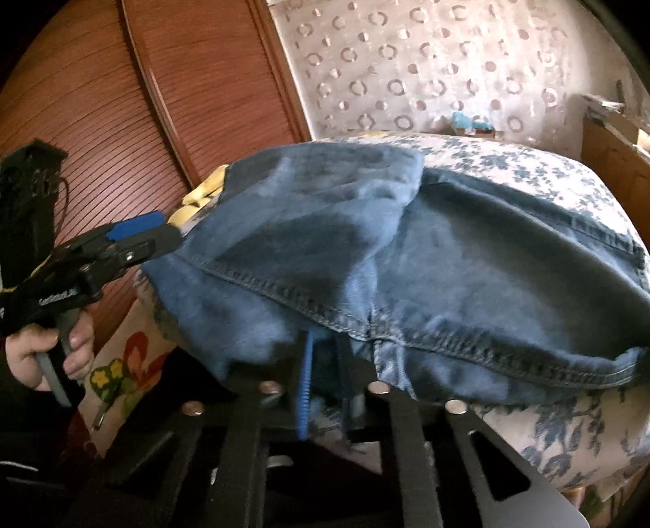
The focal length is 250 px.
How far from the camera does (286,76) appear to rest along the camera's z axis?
110.6 centimetres

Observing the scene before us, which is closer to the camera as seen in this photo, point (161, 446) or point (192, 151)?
point (161, 446)

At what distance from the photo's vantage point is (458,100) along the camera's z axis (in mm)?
1413

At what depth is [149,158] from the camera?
661 millimetres

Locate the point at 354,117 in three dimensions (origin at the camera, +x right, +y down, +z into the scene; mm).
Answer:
(291, -1428, 1935)

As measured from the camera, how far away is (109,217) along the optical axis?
1.924ft

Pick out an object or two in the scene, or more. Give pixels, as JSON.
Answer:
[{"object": "pants", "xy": [447, 264]}]

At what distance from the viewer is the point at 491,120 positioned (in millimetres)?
1366

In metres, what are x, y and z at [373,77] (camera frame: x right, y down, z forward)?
(0.418, -1.637, 1.573)

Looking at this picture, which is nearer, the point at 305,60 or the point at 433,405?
the point at 433,405

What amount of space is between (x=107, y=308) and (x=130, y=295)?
0.100 m

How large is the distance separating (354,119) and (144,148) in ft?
6.134

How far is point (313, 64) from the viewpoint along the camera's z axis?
166.0 cm

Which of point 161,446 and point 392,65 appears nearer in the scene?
point 161,446

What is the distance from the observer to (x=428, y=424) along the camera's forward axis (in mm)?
63

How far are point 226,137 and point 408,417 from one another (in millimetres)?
1171

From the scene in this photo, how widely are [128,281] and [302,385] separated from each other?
0.874 meters

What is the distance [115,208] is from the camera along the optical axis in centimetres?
60.0
